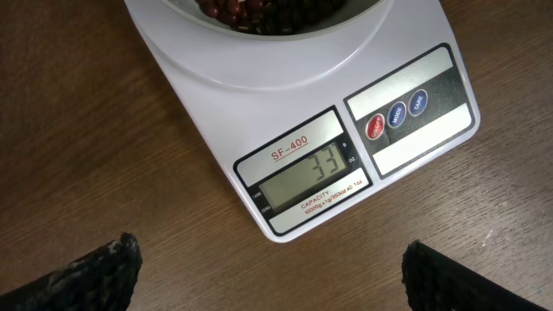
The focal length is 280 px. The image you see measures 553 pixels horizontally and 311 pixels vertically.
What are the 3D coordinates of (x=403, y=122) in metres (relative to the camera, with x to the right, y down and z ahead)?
(0.076, -0.020, 0.167)

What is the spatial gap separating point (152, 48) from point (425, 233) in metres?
0.209

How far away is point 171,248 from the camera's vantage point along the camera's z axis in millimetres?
188

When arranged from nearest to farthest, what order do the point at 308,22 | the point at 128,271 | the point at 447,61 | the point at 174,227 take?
the point at 128,271, the point at 308,22, the point at 447,61, the point at 174,227

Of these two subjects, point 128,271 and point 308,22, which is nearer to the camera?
point 128,271

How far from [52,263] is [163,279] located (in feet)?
0.242

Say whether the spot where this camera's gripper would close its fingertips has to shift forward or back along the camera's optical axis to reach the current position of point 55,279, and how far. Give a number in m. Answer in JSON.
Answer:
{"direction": "back", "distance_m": 0.031}

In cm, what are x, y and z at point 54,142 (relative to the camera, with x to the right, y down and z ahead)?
(-14.1, -0.8, 17.6)

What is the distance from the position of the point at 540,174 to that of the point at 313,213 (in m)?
0.166

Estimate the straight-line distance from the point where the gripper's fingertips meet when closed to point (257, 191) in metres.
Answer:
0.072

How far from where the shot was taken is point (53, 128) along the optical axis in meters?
0.175

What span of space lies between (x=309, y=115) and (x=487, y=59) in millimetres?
130

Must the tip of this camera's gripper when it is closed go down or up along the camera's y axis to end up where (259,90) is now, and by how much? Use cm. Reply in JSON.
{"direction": "up", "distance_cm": 6.8}

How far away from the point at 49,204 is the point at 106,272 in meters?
0.146

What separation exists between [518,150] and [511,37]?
0.249 ft

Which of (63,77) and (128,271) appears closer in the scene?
(128,271)

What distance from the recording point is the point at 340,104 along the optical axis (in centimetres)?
16.0

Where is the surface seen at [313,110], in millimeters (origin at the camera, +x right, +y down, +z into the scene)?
(21, -26, 159)

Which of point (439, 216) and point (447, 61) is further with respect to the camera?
point (439, 216)

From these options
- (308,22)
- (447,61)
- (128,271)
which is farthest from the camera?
(447,61)

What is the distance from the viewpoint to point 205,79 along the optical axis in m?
0.143

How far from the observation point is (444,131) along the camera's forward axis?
171 millimetres

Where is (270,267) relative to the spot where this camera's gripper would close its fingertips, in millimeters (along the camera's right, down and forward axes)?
(-4, 43, 98)

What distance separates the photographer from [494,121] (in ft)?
0.619

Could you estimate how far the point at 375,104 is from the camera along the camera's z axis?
0.162m

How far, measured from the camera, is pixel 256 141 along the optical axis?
159mm

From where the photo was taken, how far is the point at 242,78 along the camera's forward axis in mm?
144
